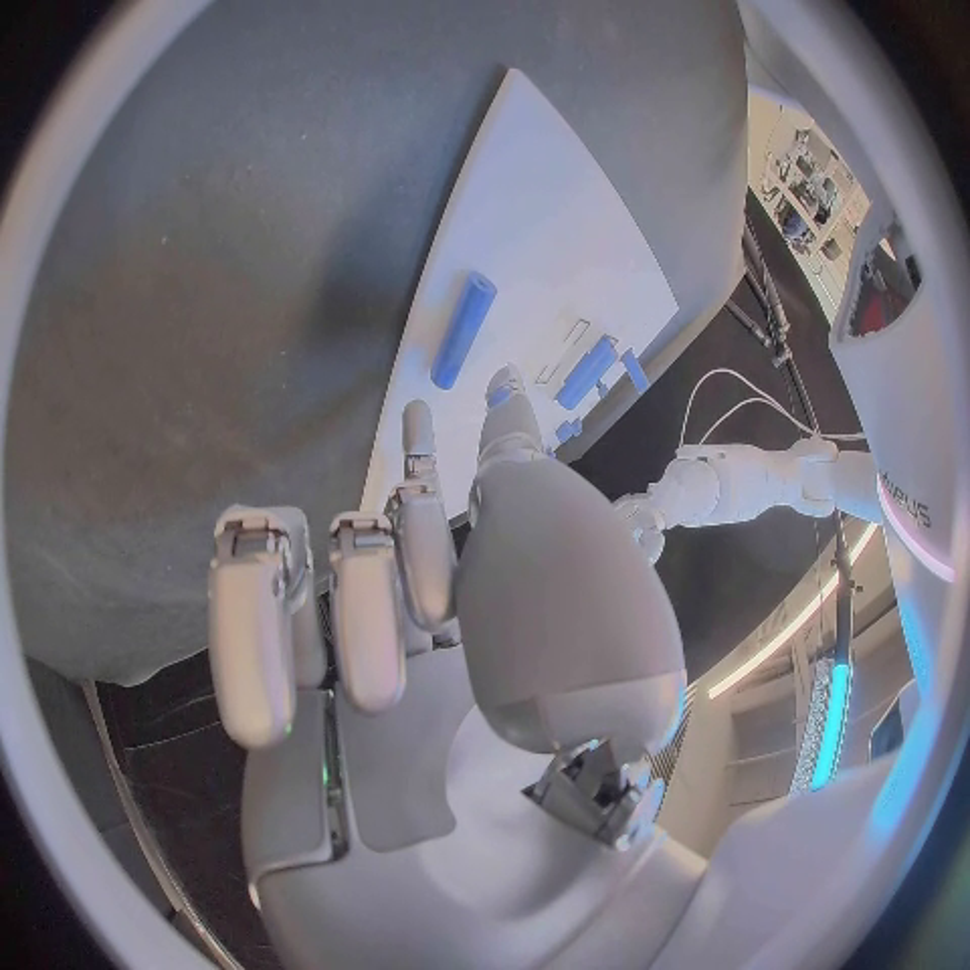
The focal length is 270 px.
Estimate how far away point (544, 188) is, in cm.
8.9
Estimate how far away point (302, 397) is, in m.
0.113
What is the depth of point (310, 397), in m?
0.116
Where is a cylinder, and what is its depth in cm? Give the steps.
Location: (459, 330)
Endpoints: (437, 382), (485, 278)
Size in the image = sqrt((485 - 437)^2 + (382 - 278)^2) = 115 px
Real size: about 4.8 cm
Depth = focal length * real size / size in the image = 270 * 4.8 / 115 = 11.3 cm
